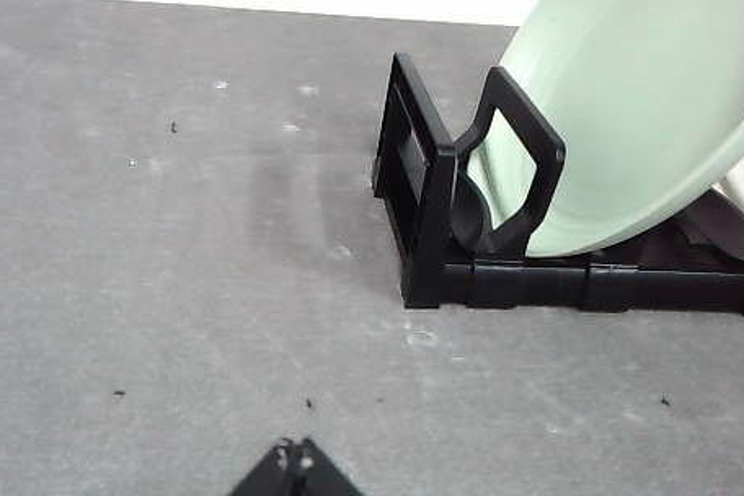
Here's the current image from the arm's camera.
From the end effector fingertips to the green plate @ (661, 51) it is 0.31 metres.
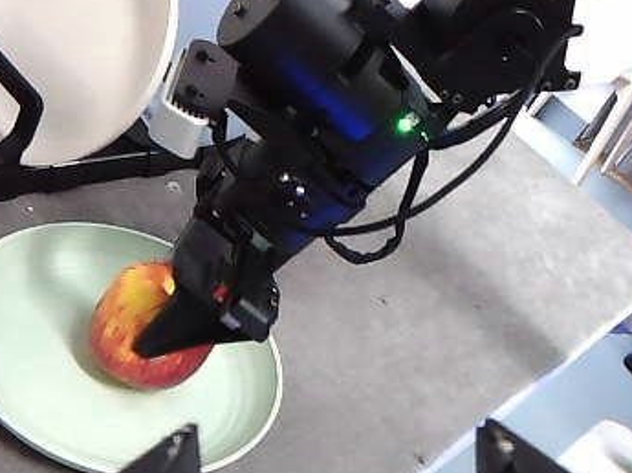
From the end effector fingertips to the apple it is 0.34 metres.
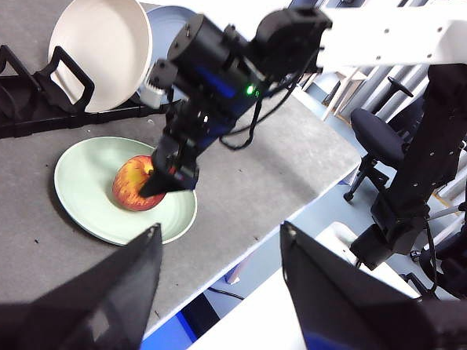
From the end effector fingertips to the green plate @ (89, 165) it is 0.43 metres.
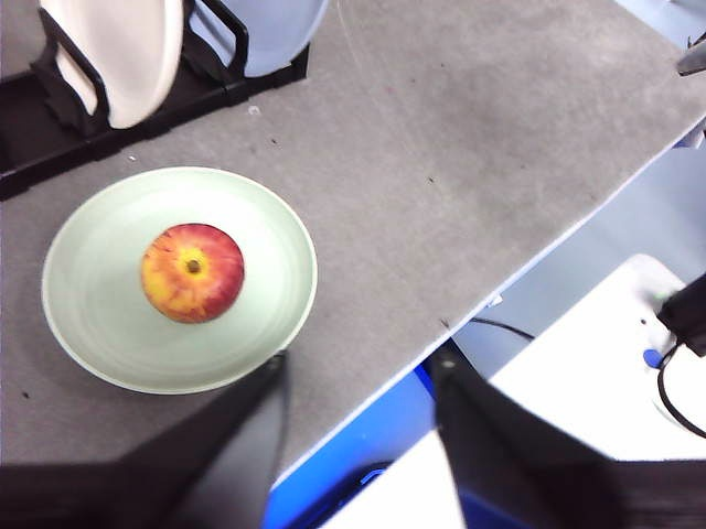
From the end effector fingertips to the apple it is 0.24 metres.
